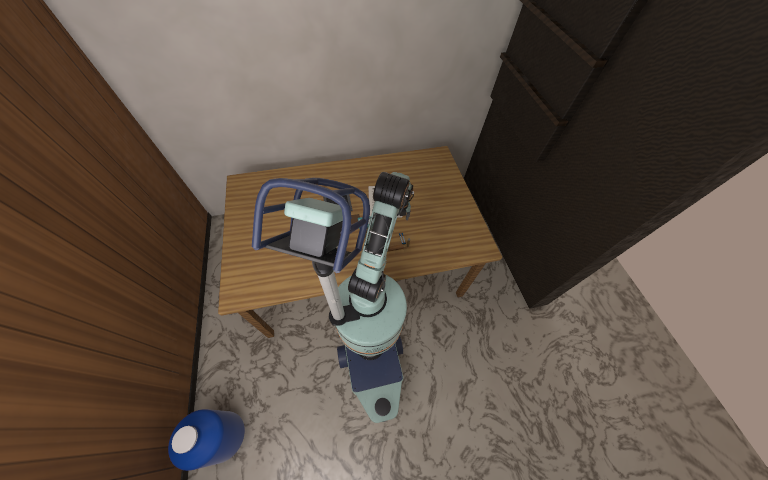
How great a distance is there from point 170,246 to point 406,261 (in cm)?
163.8

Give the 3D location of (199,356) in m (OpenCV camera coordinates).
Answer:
(-1.338, 0.845, 2.157)

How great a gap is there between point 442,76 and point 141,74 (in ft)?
6.200

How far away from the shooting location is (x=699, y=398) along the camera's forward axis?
2116 mm

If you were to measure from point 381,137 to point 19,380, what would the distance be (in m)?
2.336

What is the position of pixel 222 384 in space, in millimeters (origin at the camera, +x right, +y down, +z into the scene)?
(-1122, 1004, 2066)

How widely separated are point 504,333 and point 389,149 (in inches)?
70.51

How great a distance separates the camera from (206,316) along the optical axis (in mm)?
2311

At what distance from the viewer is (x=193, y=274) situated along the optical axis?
230.4 centimetres

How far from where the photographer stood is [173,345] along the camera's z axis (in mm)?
1899

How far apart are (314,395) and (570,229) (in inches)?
78.89

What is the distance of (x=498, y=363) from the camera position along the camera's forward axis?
219.7 cm

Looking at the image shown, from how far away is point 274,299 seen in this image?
1.655m

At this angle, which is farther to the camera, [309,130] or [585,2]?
[309,130]

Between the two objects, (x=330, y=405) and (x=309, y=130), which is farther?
(x=309, y=130)

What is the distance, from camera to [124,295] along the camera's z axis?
61.43 inches

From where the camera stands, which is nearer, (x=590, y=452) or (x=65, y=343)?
(x=65, y=343)

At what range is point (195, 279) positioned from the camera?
2.321 metres

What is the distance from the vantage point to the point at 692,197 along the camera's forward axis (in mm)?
1272

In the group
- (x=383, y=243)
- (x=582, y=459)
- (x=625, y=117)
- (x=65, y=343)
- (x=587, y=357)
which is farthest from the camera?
(x=587, y=357)

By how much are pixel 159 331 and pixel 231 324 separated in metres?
0.538

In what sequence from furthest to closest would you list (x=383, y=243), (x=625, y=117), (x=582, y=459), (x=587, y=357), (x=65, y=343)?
(x=587, y=357) → (x=582, y=459) → (x=625, y=117) → (x=65, y=343) → (x=383, y=243)

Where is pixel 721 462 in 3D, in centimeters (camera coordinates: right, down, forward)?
(218.0, 143.7, 192.1)
